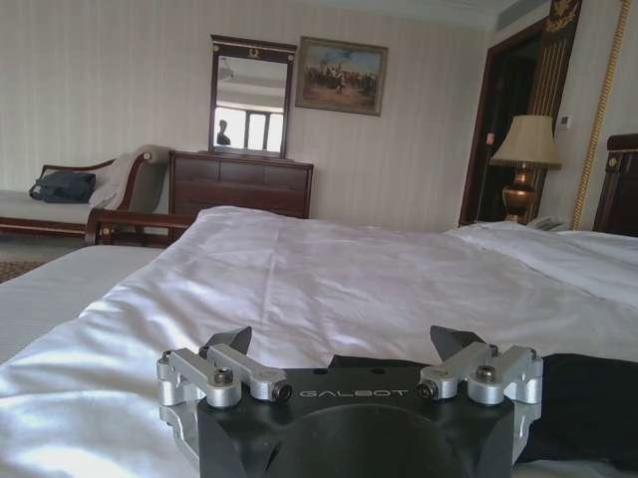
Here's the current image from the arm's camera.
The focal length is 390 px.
1. Estimate the distance between the camera and the spot at (283, 43). Round it. Say it as you would aloud.
Three hundred forty-seven centimetres
2. Which is nearest the camera out of the spot at (62, 160) and the spot at (308, 308)?
The spot at (308, 308)
3. Check: the spot at (54, 86) nearer than 700 centimetres to camera?
Yes
4. Which is closer to the camera if you compare the spot at (82, 193) and the spot at (495, 288)?
The spot at (495, 288)
5. How much distance separates the camera from the spot at (295, 143)? Round it. Say it as you would aloud.
Three hundred sixty-eight centimetres
6. Using depth, how far is the spot at (283, 43) from the spot at (82, 193)? Round it. Say it as you would aloud.
Two hundred eleven centimetres
7. Judging from the image, how far is the spot at (308, 308) from the spot at (54, 86)? Round it. Say it as you would aloud.
Three hundred eighty-one centimetres
